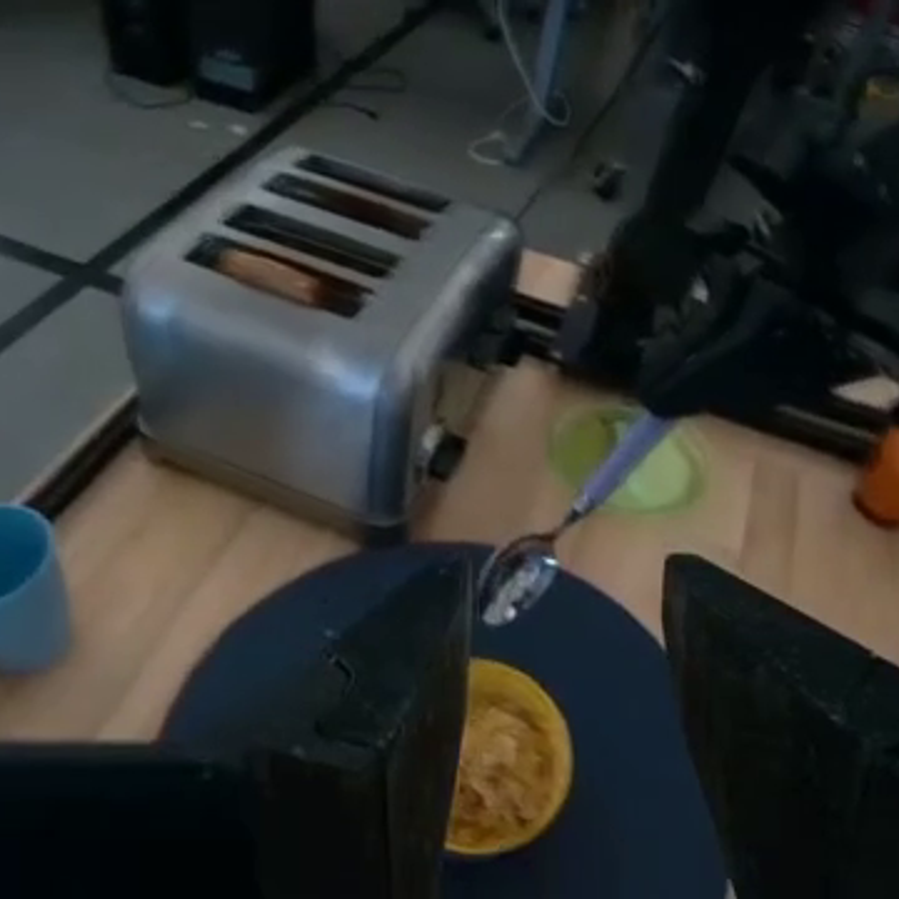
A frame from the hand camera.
Before grasping the small bowl at pixel [495, 677], does the gripper need to go left? (yes/no)
Answer:
Yes.
As the gripper's camera sees it, which way, up or down, to aim at the small bowl at pixel [495, 677]?
Answer:
Down.
